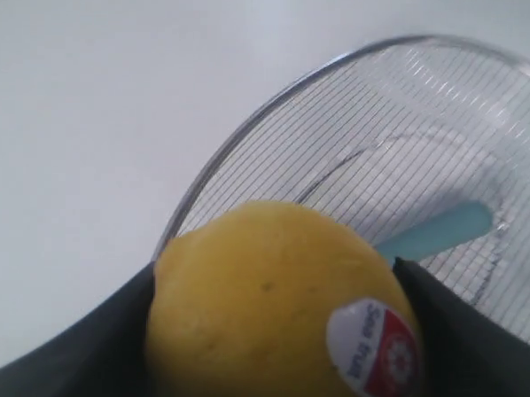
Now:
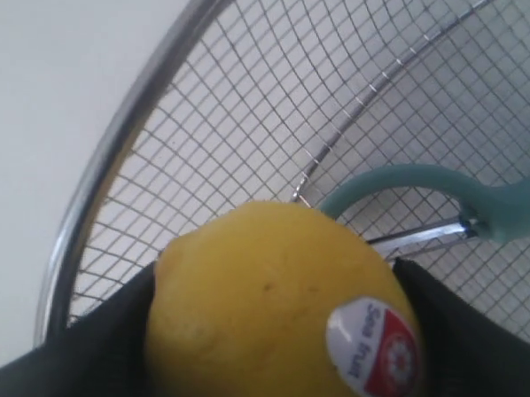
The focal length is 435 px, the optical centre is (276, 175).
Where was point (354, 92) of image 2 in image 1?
hidden
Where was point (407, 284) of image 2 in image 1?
on the gripper
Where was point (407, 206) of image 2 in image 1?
hidden
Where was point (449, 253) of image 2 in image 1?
hidden
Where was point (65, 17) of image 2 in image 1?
[127, 183]
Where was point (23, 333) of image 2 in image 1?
hidden
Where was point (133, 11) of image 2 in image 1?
[166, 178]
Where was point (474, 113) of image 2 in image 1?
[354, 219]
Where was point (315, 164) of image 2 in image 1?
hidden
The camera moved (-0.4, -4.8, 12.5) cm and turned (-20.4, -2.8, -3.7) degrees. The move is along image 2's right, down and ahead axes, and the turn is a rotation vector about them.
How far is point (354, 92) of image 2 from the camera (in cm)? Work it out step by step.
Match in image 1: hidden, so can't triangulate
Depth by eye ≈ 16.8 cm
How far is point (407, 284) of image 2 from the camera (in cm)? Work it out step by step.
Match in image 1: it moves with the camera, so can't triangulate
Depth by eye ≈ 10.3 cm
